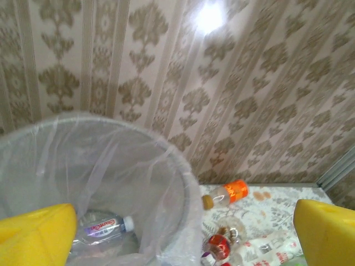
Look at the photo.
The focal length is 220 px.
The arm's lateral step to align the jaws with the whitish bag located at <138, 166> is 3.0 inches to the left.
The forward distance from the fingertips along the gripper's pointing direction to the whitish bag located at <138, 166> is 10.1 inches.
